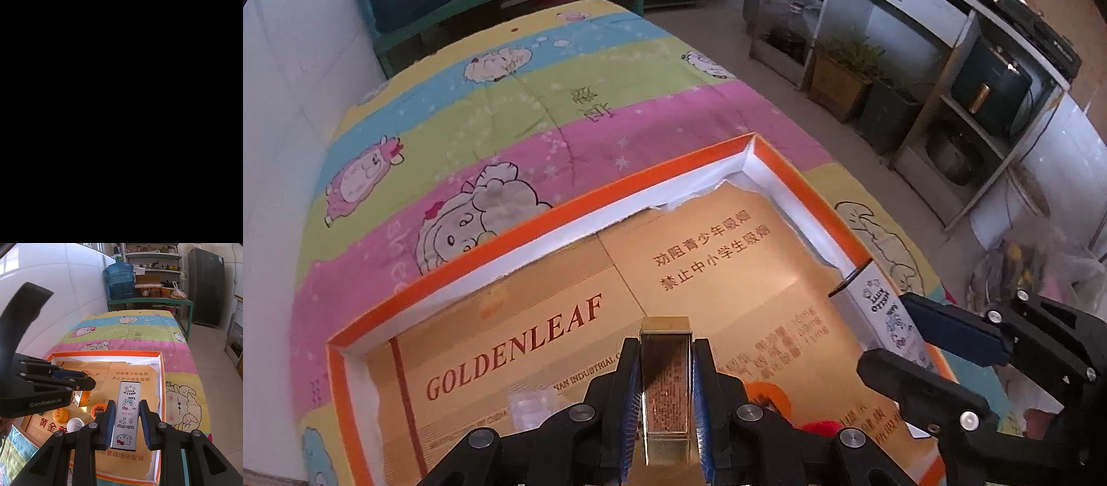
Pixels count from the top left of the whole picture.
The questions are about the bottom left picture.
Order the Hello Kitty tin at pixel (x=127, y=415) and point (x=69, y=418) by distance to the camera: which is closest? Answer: Hello Kitty tin at pixel (x=127, y=415)
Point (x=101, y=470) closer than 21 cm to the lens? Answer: Yep
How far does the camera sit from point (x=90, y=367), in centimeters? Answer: 26.4
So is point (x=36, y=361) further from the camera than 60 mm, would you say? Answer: Yep
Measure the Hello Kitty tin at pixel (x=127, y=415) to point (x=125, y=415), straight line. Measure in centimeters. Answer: 0.2
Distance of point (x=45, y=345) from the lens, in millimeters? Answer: 387
